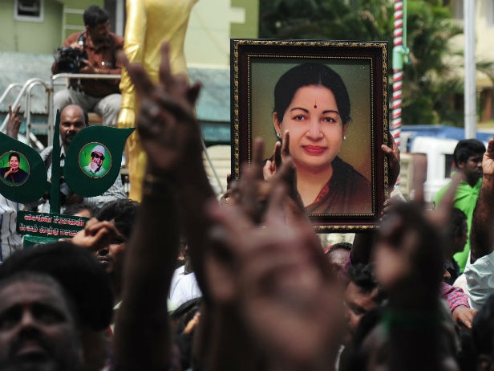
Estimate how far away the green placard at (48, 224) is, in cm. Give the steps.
Endpoints: (16, 220), (83, 228)
Actual size ~ 30.9 cm
Size in pixels = sqrt((83 - 16)**2 + (228 - 220)**2) = 67 px
Focal length ~ 1120 px
Distance = focal length * actual size / size in pixels = 1120 * 30.9 / 67 = 516.5 cm
